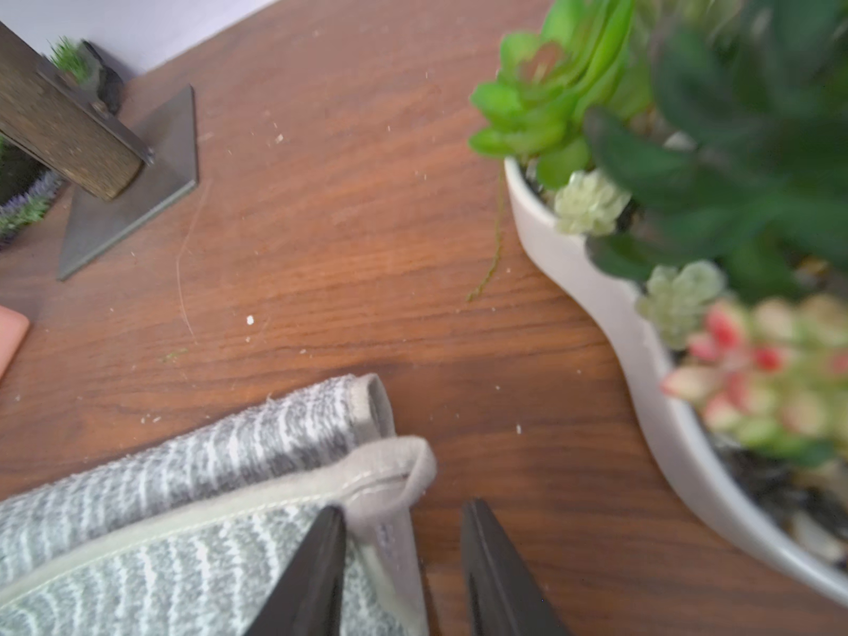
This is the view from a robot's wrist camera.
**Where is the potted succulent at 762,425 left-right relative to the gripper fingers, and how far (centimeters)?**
Something like 5.2 centimeters to the right.

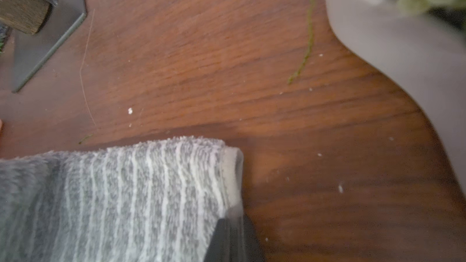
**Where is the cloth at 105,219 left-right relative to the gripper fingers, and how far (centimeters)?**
Something like 7.1 centimeters to the left.

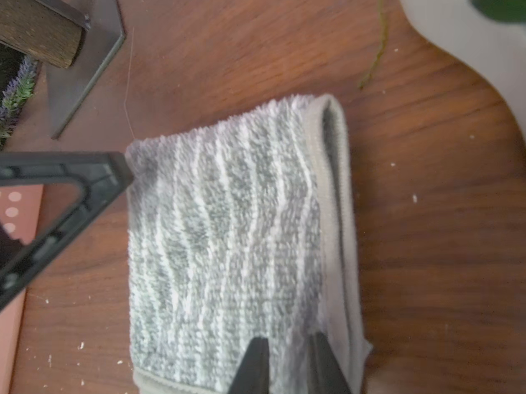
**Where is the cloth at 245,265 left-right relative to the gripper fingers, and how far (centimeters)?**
Something like 1.3 centimeters to the left.

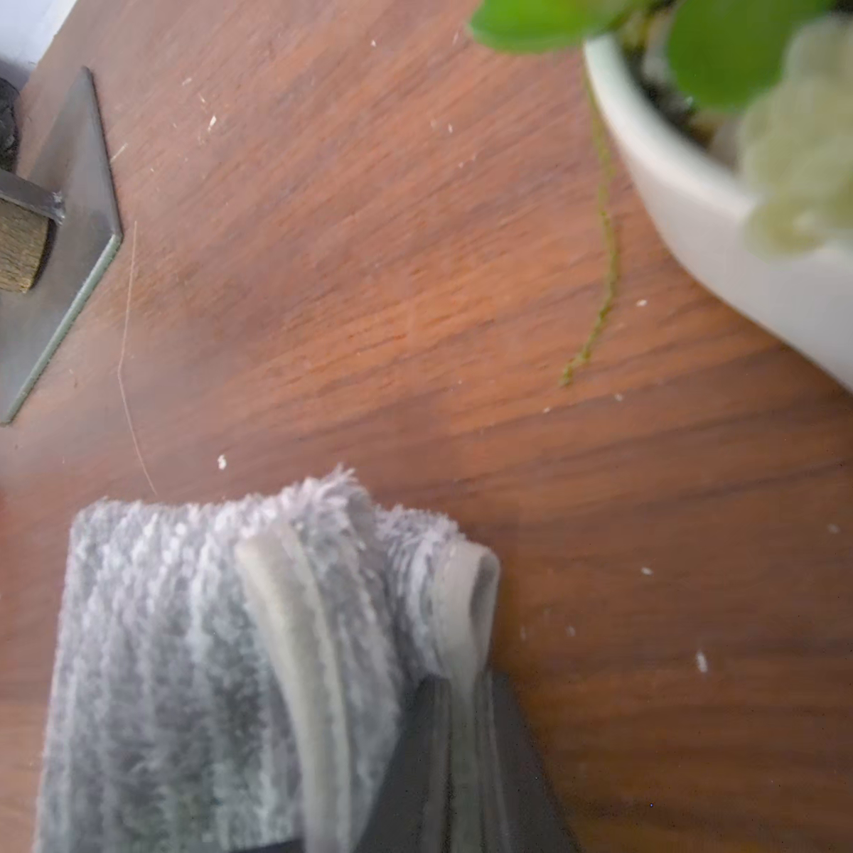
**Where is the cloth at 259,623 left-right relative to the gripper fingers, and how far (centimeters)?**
Something like 3.7 centimeters to the left.

